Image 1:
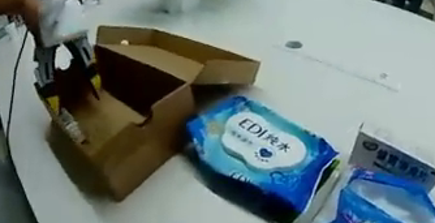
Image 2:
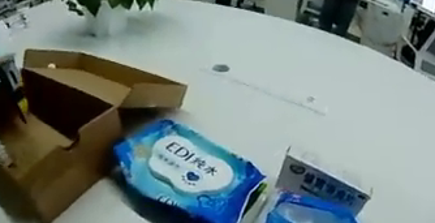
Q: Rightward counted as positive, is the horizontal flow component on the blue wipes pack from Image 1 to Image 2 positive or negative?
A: negative
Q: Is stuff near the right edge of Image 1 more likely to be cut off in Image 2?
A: no
